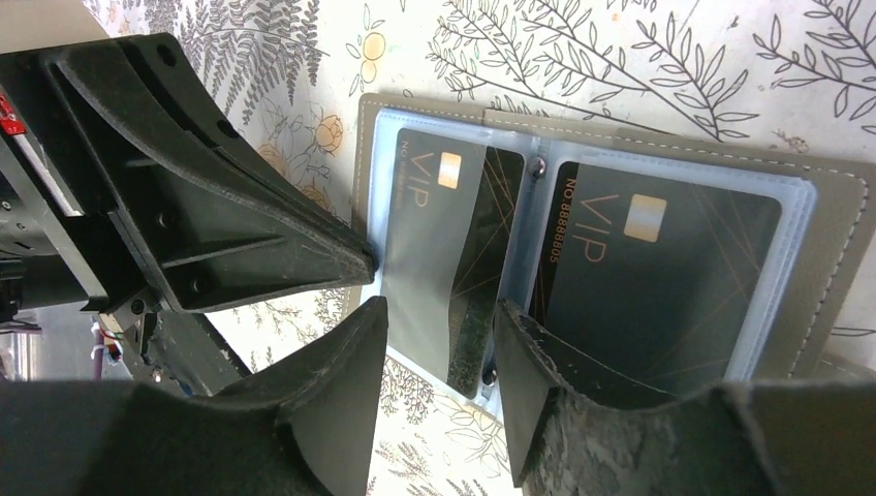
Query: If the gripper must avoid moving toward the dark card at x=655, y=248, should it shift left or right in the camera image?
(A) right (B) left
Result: (B)
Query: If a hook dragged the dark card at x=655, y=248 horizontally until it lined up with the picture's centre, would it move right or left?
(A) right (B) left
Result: (B)
